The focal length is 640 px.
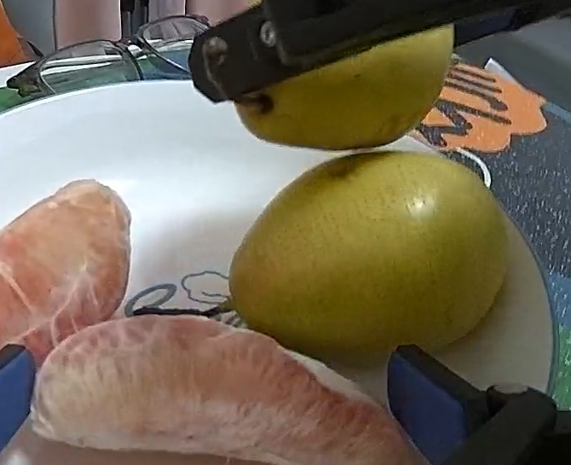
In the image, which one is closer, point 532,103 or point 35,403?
point 35,403

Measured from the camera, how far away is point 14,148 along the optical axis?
0.209 meters

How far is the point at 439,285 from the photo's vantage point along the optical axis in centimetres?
16.0

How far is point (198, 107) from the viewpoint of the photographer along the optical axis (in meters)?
0.248

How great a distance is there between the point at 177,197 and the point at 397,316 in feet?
0.346

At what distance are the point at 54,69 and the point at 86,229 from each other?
0.540 feet

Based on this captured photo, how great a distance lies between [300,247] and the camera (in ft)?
0.531

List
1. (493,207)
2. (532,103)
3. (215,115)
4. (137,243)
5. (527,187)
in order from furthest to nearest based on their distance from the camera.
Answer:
(532,103), (527,187), (215,115), (137,243), (493,207)

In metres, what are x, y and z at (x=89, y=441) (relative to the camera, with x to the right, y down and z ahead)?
(-0.044, 0.049, 0.136)

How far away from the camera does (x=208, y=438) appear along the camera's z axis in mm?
137

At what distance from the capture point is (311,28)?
9.0 centimetres

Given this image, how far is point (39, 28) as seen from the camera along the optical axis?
592mm

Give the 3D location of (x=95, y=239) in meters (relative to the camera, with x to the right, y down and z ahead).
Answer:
(-0.054, 0.002, 0.176)

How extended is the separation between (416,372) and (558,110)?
31.9 centimetres

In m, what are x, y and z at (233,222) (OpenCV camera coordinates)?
(-0.019, -0.004, 0.231)

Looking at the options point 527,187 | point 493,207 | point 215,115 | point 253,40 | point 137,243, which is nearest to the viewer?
point 253,40

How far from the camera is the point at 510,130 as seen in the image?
34.9 centimetres

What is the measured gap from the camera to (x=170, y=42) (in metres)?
0.358

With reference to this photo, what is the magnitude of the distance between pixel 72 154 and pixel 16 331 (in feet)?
0.294

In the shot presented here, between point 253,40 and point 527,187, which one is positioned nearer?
point 253,40

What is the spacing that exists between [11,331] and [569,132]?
333 millimetres

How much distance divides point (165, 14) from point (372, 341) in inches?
60.32

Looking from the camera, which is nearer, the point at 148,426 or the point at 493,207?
the point at 148,426
